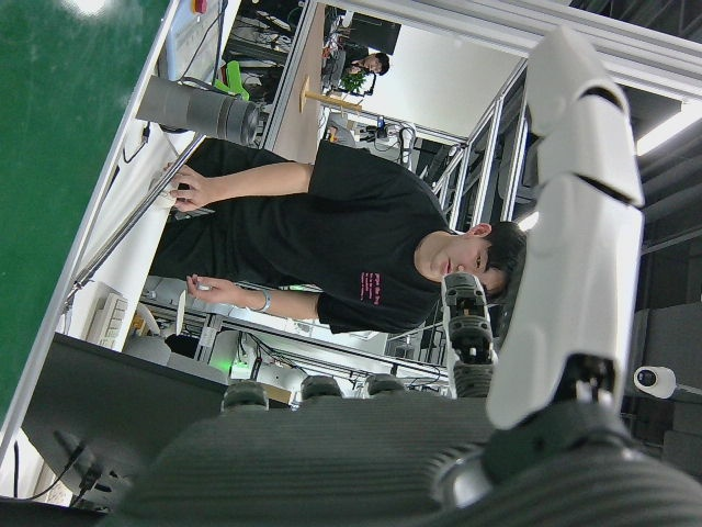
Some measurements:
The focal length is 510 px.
<question>Depth estimate for the person at column 317, row 242, please. Reply in plain English.</question>
<answer>It's 55.5 in away.</answer>
<question>Which of point column 388, row 291 and point column 18, row 85 is at the greater distance from the camera? Reply in plain English.</question>
<answer>It would be point column 388, row 291.</answer>
<question>Which one's nearer, point column 65, row 444 or point column 551, row 371? Reply in plain English.</question>
<answer>Point column 551, row 371 is nearer the lens.</answer>
